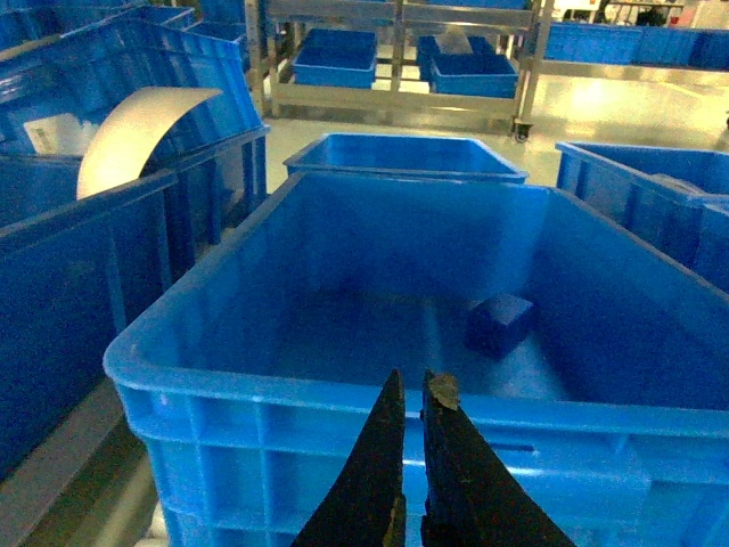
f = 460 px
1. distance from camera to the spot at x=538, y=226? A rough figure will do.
0.55 meters
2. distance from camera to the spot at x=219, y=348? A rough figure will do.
0.27 meters
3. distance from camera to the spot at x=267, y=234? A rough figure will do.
0.37 meters
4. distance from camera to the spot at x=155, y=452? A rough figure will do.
0.19 meters
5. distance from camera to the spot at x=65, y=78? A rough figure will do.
0.54 meters
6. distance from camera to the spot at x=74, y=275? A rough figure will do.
0.37 meters
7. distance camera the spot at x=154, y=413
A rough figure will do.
0.18 meters
